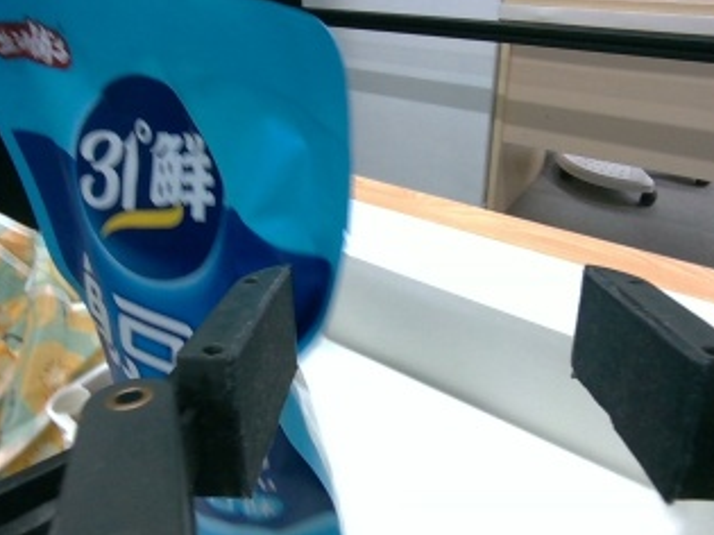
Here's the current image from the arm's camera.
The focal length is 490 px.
Q1. Of the point at x=595, y=225 and the tray wall at x=459, y=329, which one is farther from the camera?
A1. My answer is the point at x=595, y=225.

Q2. Of the point at x=39, y=291 and the point at x=642, y=513, which one is farther from the camera?
A2. My answer is the point at x=39, y=291.

Q3. Of the point at x=597, y=225 and the point at x=443, y=316, which one is farther from the camera?
A3. My answer is the point at x=597, y=225.

Q4. Of the point at x=436, y=171 and the point at x=524, y=506, which one is farther from the camera?
A4. My answer is the point at x=436, y=171.

